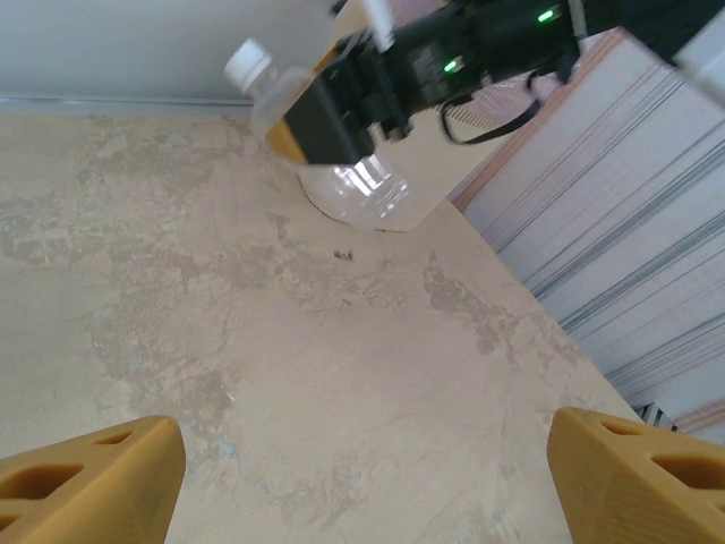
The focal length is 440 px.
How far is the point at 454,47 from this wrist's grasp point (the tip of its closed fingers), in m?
0.24

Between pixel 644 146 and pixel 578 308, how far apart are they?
0.28 metres

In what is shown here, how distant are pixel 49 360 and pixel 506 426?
46.6cm

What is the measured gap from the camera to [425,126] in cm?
48.6

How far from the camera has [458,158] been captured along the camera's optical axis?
1.819ft

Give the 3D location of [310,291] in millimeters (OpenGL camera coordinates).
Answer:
(-53, -25, -496)

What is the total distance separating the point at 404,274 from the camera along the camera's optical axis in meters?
0.60

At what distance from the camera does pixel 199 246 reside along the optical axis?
45.8 centimetres

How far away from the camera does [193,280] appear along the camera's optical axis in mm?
429

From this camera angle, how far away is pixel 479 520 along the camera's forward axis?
42.3 cm

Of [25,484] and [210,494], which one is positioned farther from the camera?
[210,494]

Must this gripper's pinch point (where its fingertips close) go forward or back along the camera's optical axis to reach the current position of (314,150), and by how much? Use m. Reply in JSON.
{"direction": "forward", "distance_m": 0.198}

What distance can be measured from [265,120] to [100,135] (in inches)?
10.87

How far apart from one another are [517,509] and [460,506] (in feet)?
0.25

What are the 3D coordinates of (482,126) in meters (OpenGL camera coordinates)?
(0.144, 0.165, -0.510)

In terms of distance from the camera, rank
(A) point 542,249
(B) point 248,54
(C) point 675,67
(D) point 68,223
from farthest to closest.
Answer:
(A) point 542,249
(D) point 68,223
(B) point 248,54
(C) point 675,67

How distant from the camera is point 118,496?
7.1 cm

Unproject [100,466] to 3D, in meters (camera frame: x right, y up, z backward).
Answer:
(-0.041, -0.031, -0.069)

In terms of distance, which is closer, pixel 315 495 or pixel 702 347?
pixel 315 495

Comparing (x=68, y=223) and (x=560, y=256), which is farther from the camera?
(x=560, y=256)

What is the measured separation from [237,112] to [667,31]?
0.55 m

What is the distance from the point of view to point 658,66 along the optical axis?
61.8cm

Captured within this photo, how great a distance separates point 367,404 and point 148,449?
0.38 metres

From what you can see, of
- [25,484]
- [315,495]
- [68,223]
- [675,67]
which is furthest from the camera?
[68,223]

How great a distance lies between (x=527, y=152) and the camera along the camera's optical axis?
76.2cm

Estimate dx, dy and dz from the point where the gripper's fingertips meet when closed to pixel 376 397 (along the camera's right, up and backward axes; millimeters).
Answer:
(18, -97, -359)

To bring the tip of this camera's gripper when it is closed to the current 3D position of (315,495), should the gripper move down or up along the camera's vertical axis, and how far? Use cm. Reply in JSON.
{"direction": "down", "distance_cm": 15.2}
